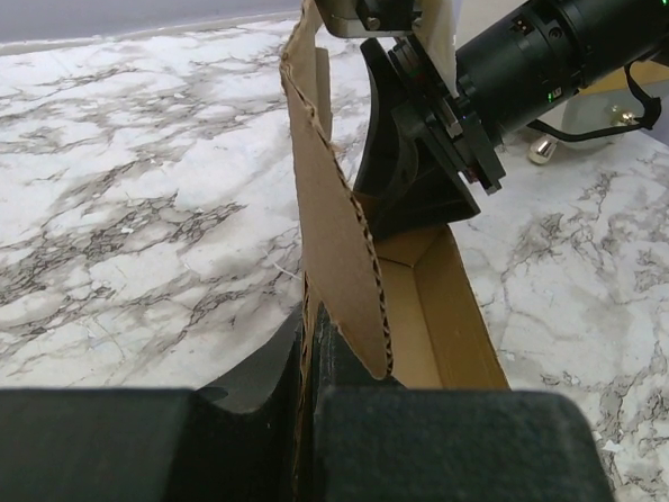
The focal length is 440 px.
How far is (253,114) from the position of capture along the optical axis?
46.6cm

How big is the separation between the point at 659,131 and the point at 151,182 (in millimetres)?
682

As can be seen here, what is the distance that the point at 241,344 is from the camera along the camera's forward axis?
276 millimetres

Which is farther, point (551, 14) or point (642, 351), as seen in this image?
point (642, 351)

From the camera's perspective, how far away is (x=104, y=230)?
1.056 feet

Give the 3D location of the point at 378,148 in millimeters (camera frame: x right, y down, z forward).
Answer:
(28, -66, 282)

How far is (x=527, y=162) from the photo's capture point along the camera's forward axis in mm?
495

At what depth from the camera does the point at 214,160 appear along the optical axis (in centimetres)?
40.0

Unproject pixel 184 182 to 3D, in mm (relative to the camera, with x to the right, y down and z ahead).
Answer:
(-126, -57, 373)

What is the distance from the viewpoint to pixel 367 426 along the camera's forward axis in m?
0.03

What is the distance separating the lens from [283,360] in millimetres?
93

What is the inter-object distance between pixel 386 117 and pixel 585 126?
30.8 cm

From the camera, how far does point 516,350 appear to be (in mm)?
309

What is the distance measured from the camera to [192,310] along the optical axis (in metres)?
0.29

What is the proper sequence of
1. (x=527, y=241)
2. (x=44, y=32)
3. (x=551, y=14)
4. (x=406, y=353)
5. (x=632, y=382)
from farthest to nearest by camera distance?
(x=44, y=32)
(x=527, y=241)
(x=632, y=382)
(x=406, y=353)
(x=551, y=14)

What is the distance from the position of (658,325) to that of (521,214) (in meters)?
0.15

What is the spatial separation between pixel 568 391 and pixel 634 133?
476mm

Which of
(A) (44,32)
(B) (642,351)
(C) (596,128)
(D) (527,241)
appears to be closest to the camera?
(B) (642,351)

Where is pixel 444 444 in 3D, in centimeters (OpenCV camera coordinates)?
(0.8, 1.4, 3.1)

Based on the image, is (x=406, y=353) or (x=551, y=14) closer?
(x=551, y=14)

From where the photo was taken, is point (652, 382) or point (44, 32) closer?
point (652, 382)

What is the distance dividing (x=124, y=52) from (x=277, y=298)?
0.40m

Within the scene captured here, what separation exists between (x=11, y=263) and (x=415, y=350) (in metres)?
0.27
